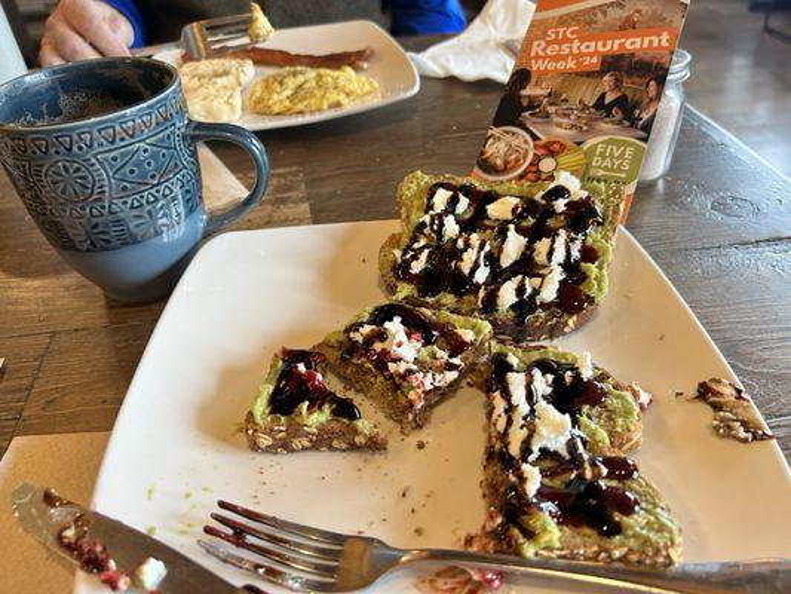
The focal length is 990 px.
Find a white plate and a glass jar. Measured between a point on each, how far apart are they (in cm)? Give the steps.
White plate: at (336, 42), depth ~ 90.0 cm
Glass jar: at (667, 119), depth ~ 66.9 cm
Difference in the image plane ~ 26.2 cm
Depth difference = 90.0 - 66.9 = 23.1 cm
Straight-line distance = sqrt(difference in the image plane**2 + depth difference**2) = sqrt(26.2**2 + 23.1**2) = 34.9 cm
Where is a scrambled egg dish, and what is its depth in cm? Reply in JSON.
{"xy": [309, 91], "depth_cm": 78.2}
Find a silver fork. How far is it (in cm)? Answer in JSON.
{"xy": [208, 37], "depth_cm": 85.2}
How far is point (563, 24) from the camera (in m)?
0.614
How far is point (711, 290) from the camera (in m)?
0.597
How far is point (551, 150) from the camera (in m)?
0.634
